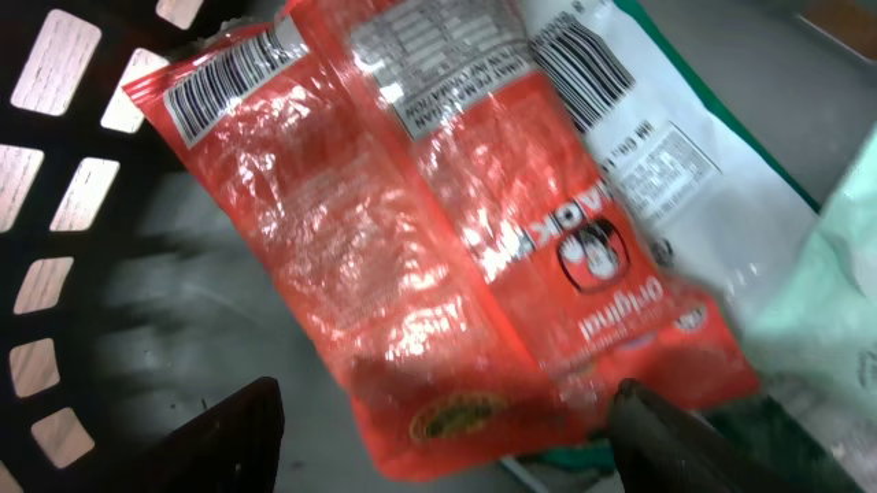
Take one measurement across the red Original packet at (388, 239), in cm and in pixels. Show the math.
Real size ~ 8.9 cm
Edges: (289, 306), (567, 119)
Size in pixels = sqrt((567 - 289)**2 + (306 - 119)**2) = 335 px
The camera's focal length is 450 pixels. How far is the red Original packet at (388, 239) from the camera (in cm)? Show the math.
Distance from the camera = focal length * real size / size in pixels = 450 * 8.9 / 335 = 12.0 cm
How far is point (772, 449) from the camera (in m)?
0.142
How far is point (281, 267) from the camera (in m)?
0.118
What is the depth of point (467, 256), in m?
0.114
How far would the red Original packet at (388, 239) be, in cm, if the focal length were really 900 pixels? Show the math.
Distance from the camera = focal length * real size / size in pixels = 900 * 8.9 / 335 = 23.9 cm
